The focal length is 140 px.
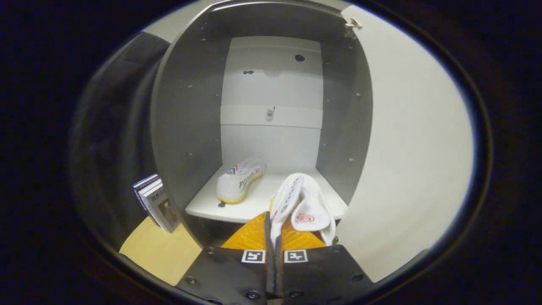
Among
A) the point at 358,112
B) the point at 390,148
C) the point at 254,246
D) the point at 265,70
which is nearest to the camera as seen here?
the point at 254,246

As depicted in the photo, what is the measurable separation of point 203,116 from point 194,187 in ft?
0.64

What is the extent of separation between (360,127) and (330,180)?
0.646 feet

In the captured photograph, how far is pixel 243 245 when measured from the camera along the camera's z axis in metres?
0.08

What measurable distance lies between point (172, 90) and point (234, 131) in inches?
11.26

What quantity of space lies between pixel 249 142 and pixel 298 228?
391mm

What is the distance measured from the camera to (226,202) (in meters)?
0.25

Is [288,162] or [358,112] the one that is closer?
[358,112]

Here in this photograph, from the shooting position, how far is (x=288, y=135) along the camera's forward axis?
454mm

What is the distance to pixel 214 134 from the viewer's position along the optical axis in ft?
1.28

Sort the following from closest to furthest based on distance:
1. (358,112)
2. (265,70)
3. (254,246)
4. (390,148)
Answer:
(254,246) < (390,148) < (358,112) < (265,70)

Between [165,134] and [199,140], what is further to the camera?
[199,140]

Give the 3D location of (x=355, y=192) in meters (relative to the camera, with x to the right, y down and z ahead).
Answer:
(0.149, 0.073, 0.216)

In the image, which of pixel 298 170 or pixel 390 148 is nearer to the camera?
pixel 390 148

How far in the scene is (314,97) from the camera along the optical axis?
1.353 feet

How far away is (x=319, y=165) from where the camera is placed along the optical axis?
46.1 centimetres

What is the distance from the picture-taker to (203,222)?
290 mm

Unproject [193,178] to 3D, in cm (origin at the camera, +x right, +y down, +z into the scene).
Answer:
(-17.8, 5.0, 26.6)

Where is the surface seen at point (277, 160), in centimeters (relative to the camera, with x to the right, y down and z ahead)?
(1.3, 0.9, 48.7)

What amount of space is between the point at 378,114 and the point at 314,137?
30.2 cm

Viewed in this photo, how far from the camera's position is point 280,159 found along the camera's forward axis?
485mm

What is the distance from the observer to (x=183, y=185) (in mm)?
225

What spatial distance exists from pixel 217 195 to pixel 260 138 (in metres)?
0.27
